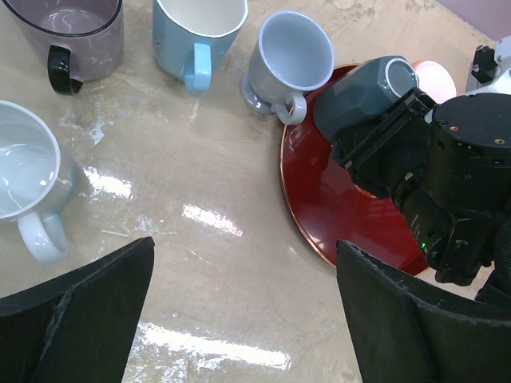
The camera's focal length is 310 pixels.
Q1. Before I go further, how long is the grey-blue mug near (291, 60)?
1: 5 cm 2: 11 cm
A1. 2

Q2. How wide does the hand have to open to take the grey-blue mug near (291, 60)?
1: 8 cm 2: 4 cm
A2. 1

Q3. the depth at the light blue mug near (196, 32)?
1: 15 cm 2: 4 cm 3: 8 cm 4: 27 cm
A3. 4

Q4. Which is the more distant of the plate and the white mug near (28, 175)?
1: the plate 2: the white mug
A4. 1

